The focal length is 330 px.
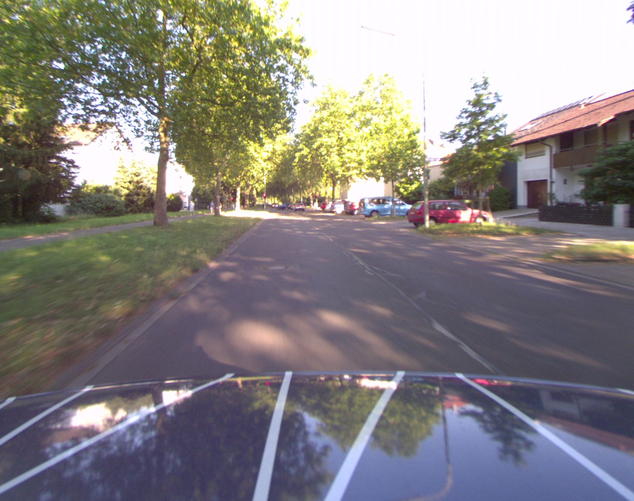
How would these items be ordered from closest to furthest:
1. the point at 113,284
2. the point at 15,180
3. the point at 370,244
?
the point at 113,284 → the point at 370,244 → the point at 15,180

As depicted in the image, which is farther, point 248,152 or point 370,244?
point 248,152

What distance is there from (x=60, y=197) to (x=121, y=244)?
63.8ft

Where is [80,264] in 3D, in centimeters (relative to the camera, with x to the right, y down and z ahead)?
(-537, 31, 715)

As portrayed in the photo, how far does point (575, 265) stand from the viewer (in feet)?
25.9

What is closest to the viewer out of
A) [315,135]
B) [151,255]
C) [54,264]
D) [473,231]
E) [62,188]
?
[54,264]

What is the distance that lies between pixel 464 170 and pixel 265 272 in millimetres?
11691

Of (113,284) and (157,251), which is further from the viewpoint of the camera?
(157,251)

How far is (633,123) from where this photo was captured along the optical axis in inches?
772

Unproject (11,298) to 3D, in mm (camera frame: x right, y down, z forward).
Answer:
(-4819, 748, 4952)

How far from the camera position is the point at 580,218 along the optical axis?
67.7 feet

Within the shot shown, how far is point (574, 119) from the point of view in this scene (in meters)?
23.6

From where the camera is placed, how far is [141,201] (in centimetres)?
4721

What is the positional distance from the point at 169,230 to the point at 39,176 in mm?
12371

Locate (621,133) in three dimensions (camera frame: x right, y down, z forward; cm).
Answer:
(1761, -695, 2025)

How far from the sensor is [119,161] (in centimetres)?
4371

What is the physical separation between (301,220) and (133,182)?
3096cm

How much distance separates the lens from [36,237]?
1333 centimetres

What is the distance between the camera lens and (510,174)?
92.3 ft

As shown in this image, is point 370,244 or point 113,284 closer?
point 113,284

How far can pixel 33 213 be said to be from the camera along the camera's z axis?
2428cm

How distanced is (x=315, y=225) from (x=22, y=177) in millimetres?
18685

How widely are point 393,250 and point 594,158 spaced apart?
17426 mm
